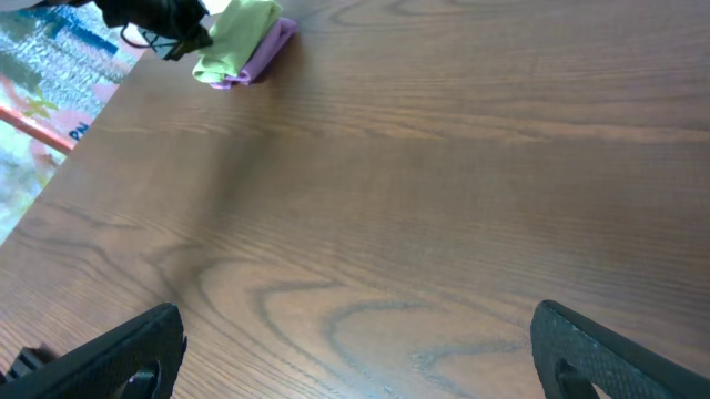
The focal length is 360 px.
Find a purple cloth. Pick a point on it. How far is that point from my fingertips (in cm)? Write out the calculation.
Where the fingertips would meet: pixel (351, 330), depth: about 9.5 cm
Purple cloth: pixel (284, 28), depth: about 63.3 cm
Ahead = object depth - fingertip depth = 63.3 - 9.5 = 53.8 cm
Right of the fingertips: about -11.8 cm
Down from the fingertips: about -33.5 cm
Straight-line distance = sqrt(ahead^2 + right^2 + down^2) = sqrt(53.8^2 + (-11.8)^2 + (-33.5)^2) = 64.5 cm
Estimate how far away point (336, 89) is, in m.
0.512
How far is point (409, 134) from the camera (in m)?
0.415
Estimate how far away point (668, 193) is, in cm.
27.7
